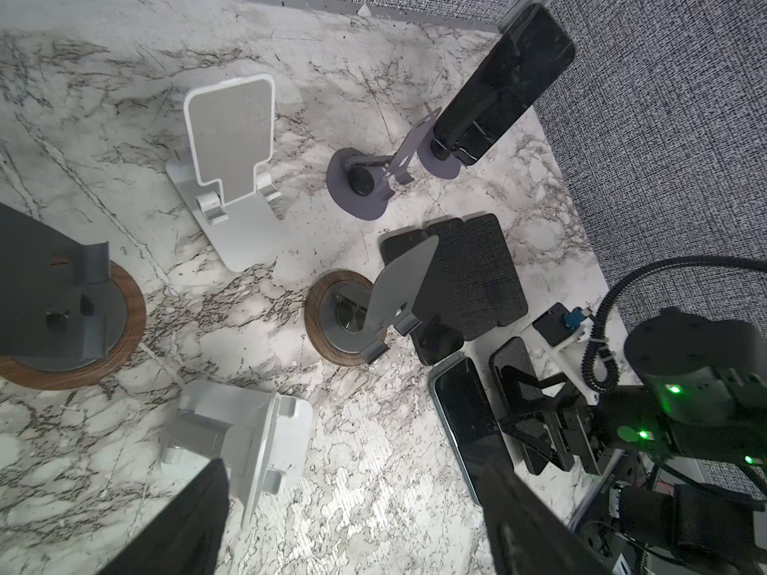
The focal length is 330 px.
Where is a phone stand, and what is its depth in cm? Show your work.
Position in the image: (228, 193)
Endpoints: (216, 84), (231, 270)
Size in the image = √((231 - 216)² + (270 - 84)²) = 187 px
Actual size ≈ 14.0 cm
Depth = focal length × actual size / size in the image = 330 × 14.0 / 187 = 24.7 cm
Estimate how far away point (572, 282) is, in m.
0.557
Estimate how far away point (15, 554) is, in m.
0.200
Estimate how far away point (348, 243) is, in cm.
36.3
